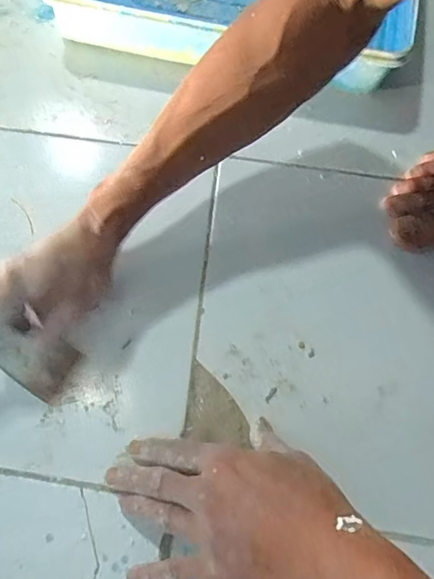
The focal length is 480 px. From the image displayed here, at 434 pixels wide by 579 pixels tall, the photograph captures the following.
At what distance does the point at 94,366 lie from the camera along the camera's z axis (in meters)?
0.40

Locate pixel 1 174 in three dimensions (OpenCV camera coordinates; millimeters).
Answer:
(-208, -111, 429)

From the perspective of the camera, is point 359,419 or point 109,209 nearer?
point 109,209

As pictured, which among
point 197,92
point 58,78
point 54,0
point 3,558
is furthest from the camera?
point 58,78

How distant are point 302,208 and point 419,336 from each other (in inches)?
5.92

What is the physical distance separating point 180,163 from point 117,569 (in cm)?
30.2

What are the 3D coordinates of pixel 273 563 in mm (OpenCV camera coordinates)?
(29, 146, 286)

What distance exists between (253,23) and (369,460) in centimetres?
34.4

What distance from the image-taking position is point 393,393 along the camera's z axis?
0.43 meters

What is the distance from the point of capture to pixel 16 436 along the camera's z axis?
1.247 ft

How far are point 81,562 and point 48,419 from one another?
103 millimetres

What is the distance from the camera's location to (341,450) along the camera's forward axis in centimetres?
40.7

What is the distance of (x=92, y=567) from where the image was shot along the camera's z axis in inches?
14.51

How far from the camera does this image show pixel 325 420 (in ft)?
1.35

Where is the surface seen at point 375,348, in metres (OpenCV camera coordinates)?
(0.132, 0.047, 0.431)

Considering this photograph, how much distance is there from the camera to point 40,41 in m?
0.47

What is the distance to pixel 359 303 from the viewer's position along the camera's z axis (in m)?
0.44

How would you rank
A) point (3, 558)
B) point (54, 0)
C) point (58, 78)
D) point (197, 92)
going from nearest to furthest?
point (197, 92), point (3, 558), point (54, 0), point (58, 78)

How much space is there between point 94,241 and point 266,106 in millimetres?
162

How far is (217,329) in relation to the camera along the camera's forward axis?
41.9cm

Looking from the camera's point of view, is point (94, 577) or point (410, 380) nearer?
point (94, 577)

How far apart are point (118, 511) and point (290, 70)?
0.35 meters
